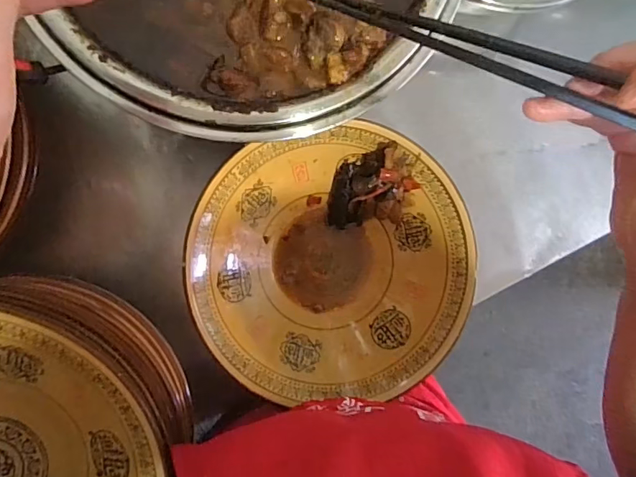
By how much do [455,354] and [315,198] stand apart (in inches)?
39.32

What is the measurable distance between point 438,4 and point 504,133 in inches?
8.94

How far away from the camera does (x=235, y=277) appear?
0.433 metres

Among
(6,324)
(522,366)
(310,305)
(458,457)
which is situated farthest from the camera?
(522,366)

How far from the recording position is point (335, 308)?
467 millimetres

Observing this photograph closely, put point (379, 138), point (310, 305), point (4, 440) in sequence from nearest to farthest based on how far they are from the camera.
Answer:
point (4, 440) < point (379, 138) < point (310, 305)

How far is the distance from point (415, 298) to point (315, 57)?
0.246 meters

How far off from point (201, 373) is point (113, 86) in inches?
12.08

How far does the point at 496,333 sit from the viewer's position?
4.064 feet

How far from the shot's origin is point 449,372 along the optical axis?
4.404ft

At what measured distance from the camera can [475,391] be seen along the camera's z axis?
1313 millimetres

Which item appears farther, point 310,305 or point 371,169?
point 310,305

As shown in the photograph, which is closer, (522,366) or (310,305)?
(310,305)

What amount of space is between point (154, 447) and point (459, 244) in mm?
288

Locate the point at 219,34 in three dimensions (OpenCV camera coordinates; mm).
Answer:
(-62, -129, 307)

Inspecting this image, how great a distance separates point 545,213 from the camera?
513 millimetres

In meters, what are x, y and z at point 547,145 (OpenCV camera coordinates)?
(0.236, -0.096, 0.497)

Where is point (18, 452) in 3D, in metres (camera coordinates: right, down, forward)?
(-0.203, 0.146, 0.330)

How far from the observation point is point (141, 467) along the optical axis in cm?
30.4

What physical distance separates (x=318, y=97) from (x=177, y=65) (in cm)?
9.2

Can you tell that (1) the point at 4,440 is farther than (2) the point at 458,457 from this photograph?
Yes

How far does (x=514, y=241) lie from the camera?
0.511 meters

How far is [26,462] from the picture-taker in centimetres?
33.1
